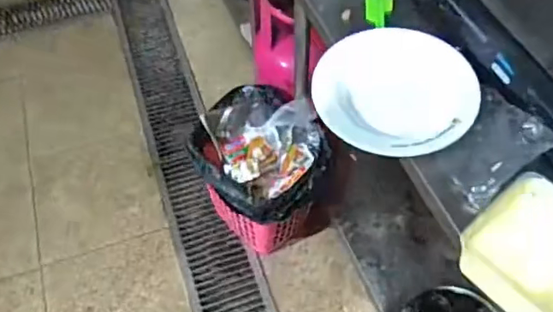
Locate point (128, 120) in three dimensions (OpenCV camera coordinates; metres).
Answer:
(-0.530, -0.128, 1.935)

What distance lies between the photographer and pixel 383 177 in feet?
4.893

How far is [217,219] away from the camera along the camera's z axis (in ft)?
5.533

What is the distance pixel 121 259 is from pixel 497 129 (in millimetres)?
1200

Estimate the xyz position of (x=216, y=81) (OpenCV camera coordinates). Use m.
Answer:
(-0.233, -0.289, 2.082)

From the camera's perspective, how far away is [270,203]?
1.321 meters

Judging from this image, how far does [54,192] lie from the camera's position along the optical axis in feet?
5.777

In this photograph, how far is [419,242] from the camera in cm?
141.1

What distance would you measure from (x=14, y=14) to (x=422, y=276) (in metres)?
1.955

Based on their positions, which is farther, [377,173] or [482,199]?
[377,173]

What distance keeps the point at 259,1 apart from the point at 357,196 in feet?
2.000

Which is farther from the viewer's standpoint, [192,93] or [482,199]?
[192,93]

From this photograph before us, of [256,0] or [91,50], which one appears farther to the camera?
[91,50]

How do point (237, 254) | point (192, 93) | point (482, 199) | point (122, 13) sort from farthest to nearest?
point (122, 13) > point (192, 93) > point (237, 254) > point (482, 199)

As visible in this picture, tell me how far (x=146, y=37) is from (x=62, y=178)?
674mm

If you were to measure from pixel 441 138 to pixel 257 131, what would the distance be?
2.222 ft

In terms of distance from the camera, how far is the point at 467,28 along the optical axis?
0.833 m

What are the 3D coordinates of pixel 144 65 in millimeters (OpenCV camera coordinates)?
(-509, -348, 2076)

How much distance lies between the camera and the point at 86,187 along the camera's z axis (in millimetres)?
1770

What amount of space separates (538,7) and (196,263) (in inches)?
45.45

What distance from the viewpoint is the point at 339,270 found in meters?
1.562

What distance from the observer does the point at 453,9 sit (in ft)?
2.789

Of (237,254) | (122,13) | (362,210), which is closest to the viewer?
(362,210)
